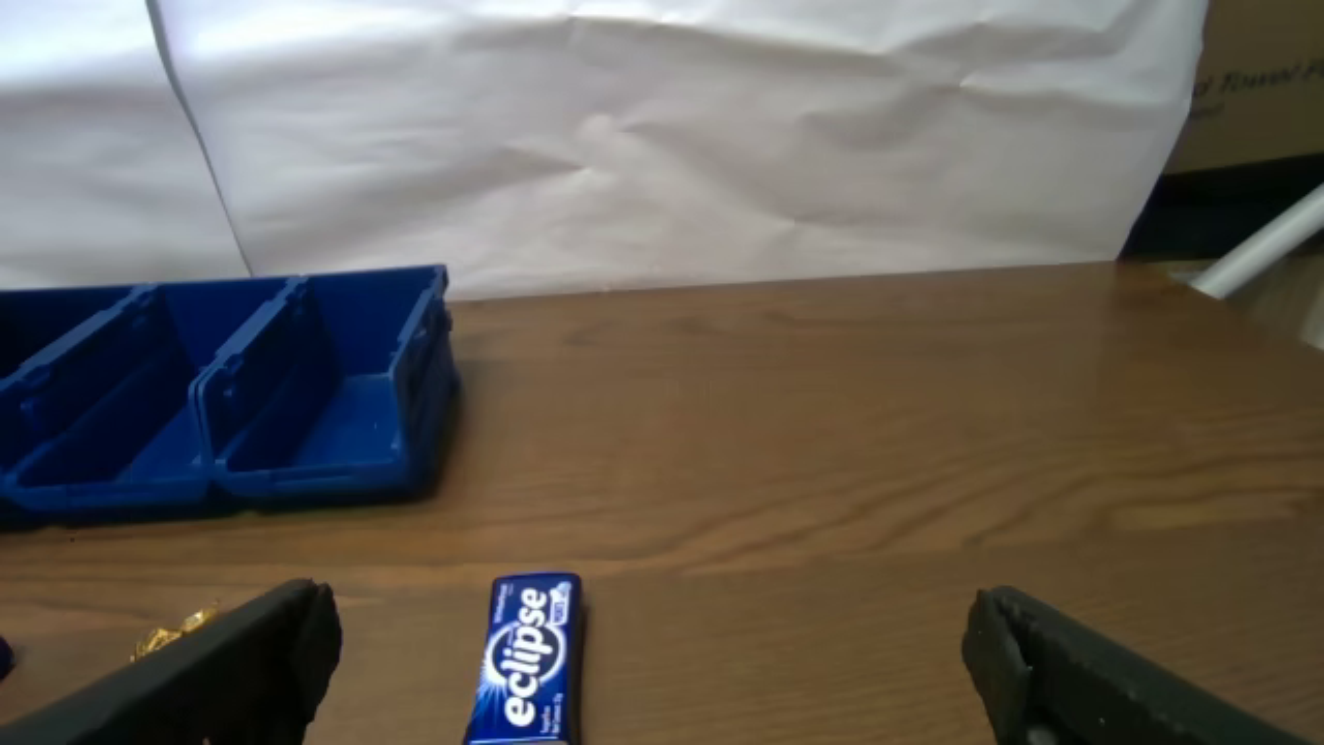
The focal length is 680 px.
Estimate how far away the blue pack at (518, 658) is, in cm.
26.6
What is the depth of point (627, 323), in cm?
56.5
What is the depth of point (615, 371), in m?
0.496
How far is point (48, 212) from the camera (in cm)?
53.5
